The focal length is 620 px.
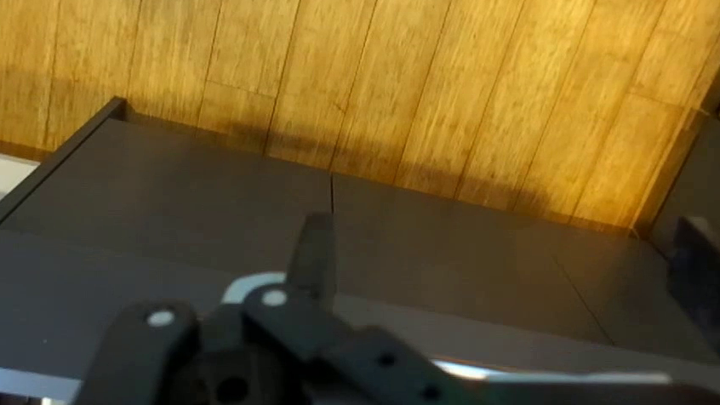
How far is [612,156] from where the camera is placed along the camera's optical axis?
4.765ft

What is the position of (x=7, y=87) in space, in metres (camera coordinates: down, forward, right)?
(-0.241, 1.316, -0.731)

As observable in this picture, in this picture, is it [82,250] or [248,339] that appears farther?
[82,250]

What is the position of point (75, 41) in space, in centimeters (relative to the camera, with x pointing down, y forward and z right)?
(-33.1, 128.4, -58.0)

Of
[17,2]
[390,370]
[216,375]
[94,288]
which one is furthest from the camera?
[17,2]

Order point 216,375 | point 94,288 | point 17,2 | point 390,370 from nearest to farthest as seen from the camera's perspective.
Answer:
point 390,370 → point 216,375 → point 94,288 → point 17,2

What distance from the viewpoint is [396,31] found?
1.313 m

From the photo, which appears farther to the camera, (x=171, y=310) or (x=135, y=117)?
(x=135, y=117)

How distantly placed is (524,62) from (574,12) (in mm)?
148

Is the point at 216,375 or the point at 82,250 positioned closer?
the point at 216,375

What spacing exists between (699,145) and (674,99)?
0.387 ft

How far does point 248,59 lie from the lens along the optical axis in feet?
4.326

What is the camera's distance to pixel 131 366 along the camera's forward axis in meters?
0.098

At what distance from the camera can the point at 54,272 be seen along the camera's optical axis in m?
0.512

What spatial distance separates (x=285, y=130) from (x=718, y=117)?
961mm

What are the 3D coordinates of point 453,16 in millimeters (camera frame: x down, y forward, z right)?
(-397, 1307, 199)

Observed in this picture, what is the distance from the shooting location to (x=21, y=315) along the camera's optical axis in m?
0.463

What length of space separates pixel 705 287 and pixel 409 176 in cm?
131.2

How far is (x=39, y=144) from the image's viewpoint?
4.502ft

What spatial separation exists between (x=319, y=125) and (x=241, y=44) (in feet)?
0.788

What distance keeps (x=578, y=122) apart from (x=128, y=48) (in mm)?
998

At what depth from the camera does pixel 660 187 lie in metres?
1.470

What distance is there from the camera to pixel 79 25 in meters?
1.272
